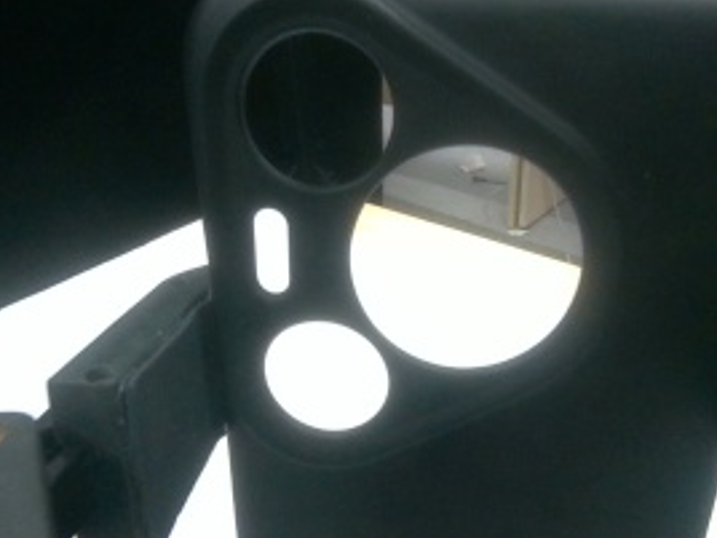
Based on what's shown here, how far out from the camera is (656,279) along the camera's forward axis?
0.071m

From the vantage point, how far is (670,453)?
0.254ft

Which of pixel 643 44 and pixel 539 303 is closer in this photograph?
pixel 643 44

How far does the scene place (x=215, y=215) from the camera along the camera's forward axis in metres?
0.074

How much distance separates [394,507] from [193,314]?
0.127ft

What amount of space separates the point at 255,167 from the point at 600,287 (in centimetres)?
4.6

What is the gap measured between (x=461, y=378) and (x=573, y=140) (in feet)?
0.110

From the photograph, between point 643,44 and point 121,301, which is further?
point 121,301

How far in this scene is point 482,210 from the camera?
1.993m

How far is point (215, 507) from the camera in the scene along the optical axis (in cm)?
30.2

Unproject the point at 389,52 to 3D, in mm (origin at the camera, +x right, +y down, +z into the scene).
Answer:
(4, -25, 66)

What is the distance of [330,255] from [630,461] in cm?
5.0

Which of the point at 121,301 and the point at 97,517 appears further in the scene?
the point at 121,301

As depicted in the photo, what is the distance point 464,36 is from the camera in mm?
65

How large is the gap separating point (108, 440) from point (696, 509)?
0.259 ft

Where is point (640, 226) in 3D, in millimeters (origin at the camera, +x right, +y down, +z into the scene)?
(35, -5, 69)

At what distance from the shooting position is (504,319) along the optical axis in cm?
41.5

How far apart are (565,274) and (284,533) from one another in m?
0.440

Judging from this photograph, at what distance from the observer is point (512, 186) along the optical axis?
5.895 ft

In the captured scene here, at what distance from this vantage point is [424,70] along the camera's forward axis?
2.60 inches

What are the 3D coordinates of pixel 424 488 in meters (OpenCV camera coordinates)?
(0.009, 0.031, 0.083)
